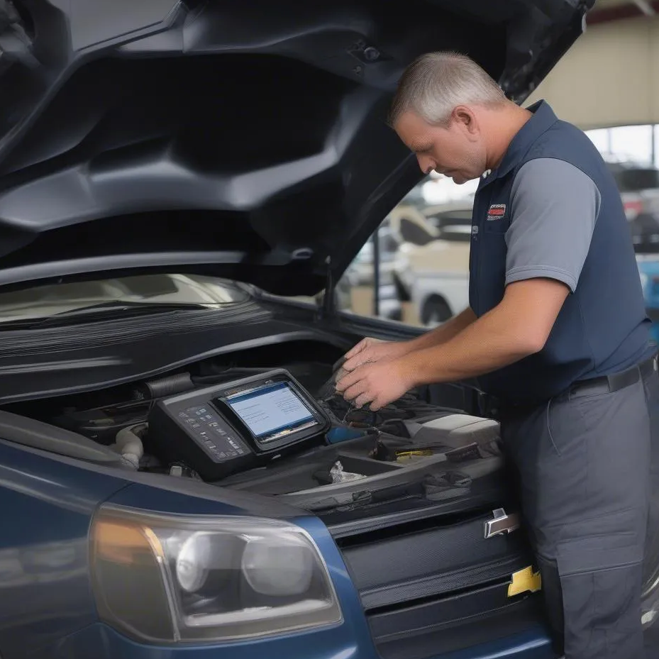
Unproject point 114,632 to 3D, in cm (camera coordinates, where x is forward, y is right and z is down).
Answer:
(127, -30, 42)

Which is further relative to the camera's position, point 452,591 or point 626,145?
point 626,145

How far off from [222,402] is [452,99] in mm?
771

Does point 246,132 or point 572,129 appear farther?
point 246,132

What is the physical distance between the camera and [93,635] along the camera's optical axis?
1.29 meters

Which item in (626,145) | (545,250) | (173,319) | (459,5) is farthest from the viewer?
(626,145)

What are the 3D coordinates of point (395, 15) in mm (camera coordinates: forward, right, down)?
(1986, 142, -676)

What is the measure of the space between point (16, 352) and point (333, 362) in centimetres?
91

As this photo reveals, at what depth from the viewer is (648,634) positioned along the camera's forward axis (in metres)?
1.67

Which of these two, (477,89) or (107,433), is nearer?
(477,89)

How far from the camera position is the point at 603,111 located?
25.6 ft

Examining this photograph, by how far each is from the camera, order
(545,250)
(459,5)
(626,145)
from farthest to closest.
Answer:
1. (626,145)
2. (459,5)
3. (545,250)

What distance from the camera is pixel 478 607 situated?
158 cm

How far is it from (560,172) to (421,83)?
284 mm

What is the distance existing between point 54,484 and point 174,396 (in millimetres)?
493

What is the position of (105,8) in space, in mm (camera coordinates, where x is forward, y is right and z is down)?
(1587, -386, -552)

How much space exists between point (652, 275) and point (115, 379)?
532 centimetres

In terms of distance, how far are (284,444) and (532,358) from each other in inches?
22.0

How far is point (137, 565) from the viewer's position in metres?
1.28

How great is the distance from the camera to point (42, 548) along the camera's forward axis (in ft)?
4.44

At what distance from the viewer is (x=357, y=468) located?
72.2 inches

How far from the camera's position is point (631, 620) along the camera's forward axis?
1.59 m

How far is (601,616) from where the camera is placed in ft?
5.09
